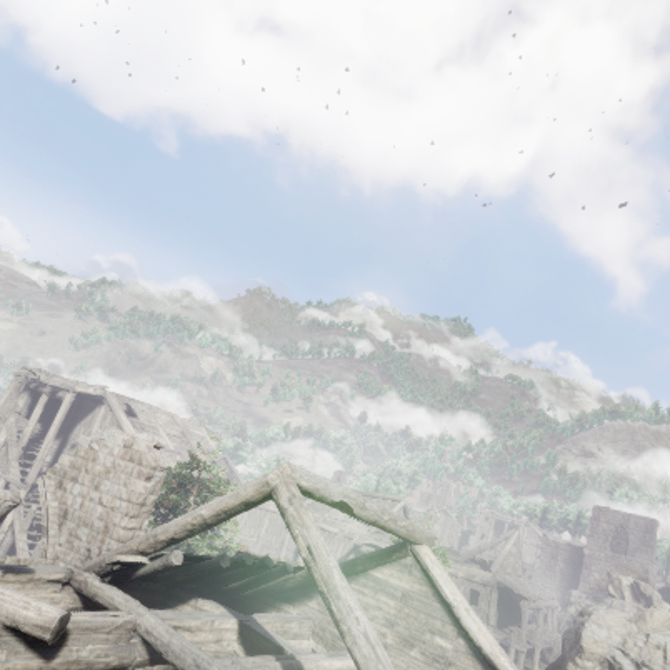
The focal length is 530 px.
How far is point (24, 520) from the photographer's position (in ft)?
89.8

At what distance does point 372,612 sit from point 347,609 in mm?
5386

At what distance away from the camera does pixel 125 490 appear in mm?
13441

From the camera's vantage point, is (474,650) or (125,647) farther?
(474,650)

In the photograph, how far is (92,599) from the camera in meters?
10.4

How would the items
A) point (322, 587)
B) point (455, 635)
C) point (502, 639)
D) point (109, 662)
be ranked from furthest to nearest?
point (502, 639) → point (455, 635) → point (109, 662) → point (322, 587)

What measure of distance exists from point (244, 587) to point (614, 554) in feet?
167

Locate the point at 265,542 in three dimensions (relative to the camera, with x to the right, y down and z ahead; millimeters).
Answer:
(-5326, 16818, 42226)

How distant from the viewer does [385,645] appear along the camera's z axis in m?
11.4

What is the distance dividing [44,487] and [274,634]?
7.52 m

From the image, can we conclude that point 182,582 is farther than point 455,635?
Yes

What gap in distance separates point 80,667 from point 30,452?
87.3ft

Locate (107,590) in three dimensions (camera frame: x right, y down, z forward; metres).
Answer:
(-4.28, 4.94, 10.26)

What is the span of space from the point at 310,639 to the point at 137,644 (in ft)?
15.4

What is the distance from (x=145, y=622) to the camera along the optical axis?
9.26 m

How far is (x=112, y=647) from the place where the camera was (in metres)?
8.80

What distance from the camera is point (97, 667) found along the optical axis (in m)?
8.62

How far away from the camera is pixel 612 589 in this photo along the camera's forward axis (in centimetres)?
3818

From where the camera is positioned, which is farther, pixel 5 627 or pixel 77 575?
pixel 77 575

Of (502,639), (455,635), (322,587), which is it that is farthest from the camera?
(502,639)

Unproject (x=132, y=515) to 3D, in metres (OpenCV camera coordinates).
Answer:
(-4.86, 4.49, 13.17)

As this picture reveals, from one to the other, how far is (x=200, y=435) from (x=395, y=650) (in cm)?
2675

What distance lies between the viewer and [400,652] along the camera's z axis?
439 inches
